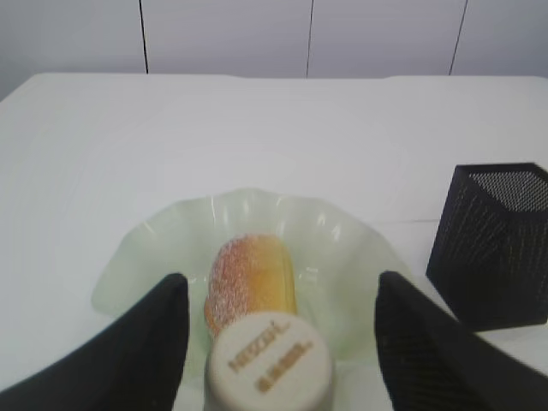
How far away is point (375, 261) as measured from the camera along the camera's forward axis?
0.328 m

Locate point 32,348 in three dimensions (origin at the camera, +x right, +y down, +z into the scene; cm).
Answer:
(-17.2, 11.1, 30.1)

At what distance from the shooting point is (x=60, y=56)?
3.039 feet

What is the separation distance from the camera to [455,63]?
107.3 centimetres

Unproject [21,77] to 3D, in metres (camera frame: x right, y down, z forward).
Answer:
(-0.557, -0.251, 0.937)

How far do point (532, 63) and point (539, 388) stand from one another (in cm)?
126.4

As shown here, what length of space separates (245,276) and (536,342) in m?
0.231

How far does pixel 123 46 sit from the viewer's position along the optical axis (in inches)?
36.71

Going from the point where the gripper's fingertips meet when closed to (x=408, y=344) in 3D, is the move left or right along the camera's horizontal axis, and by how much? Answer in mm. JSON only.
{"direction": "right", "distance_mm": 28}

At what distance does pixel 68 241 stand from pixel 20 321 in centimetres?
10.3

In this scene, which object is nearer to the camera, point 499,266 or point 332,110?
point 499,266

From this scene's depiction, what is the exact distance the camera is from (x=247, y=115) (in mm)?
747

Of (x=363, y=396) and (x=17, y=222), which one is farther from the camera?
(x=17, y=222)

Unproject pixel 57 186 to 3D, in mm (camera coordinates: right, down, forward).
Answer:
(-258, -6, 505)

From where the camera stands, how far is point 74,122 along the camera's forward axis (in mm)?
687

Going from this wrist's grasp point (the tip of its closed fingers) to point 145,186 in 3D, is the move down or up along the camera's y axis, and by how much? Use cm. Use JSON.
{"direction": "up", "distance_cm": 3.8}

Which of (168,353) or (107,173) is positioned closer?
(168,353)

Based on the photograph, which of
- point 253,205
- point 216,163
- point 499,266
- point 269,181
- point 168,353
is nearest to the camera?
point 168,353

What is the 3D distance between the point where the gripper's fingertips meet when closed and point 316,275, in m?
0.252

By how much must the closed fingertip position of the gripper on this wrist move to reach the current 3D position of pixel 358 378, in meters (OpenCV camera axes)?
(0.055, 0.096, 0.169)

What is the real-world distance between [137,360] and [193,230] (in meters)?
0.289

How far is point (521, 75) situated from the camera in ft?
3.656

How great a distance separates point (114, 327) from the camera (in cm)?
8.8

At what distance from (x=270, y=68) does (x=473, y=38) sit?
0.510 metres

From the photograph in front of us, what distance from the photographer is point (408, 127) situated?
0.725 meters

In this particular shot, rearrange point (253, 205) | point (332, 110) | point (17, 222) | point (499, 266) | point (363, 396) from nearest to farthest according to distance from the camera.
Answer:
point (363, 396) → point (499, 266) → point (253, 205) → point (17, 222) → point (332, 110)

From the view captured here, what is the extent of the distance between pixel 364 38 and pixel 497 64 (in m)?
0.373
